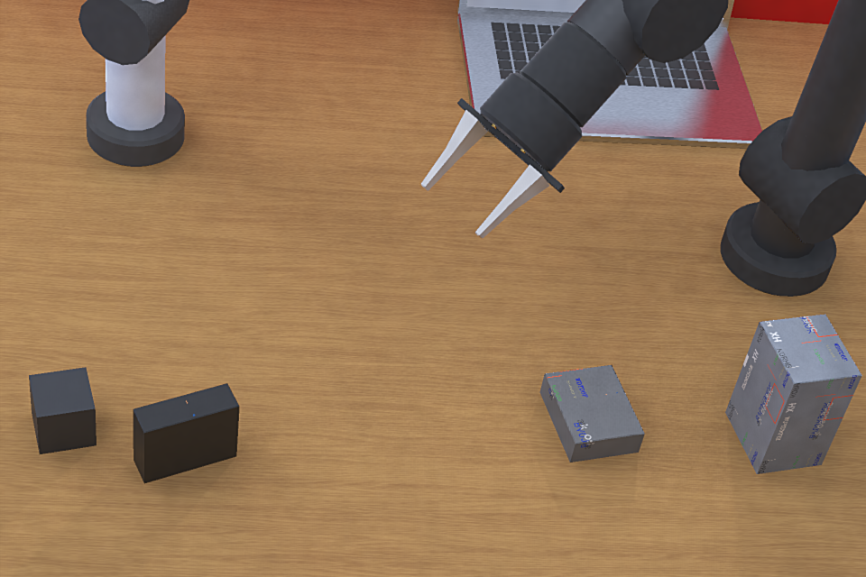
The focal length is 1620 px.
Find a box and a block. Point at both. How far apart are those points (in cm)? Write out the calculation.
Box: at (591, 413), depth: about 150.4 cm
Block: at (62, 410), depth: about 140.1 cm
Difference across the image: about 46.7 cm
Depth difference = 150.4 - 140.1 = 10.3 cm
Distance = sqrt(difference across the image^2 + depth difference^2) = sqrt(46.7^2 + 10.3^2) = 47.8 cm
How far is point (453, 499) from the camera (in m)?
1.448
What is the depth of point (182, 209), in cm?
167.6
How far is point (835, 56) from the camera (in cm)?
152.6
